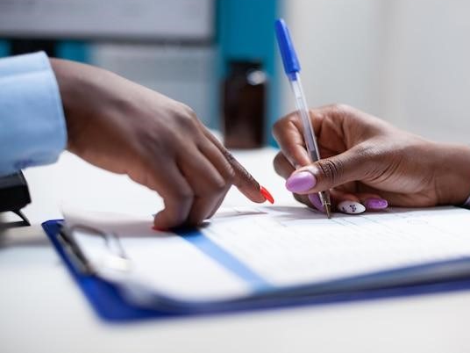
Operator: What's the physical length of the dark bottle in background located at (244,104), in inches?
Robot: Roughly 3.9 in.
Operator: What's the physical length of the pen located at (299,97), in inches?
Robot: Roughly 5.9 in.
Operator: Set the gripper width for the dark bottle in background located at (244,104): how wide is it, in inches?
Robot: Roughly 1.9 in.
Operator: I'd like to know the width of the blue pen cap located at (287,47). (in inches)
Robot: Roughly 0.4 in.
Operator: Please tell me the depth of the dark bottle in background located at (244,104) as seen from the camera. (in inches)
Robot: Roughly 40.2 in.
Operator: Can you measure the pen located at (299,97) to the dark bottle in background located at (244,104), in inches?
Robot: Roughly 13.9 in.
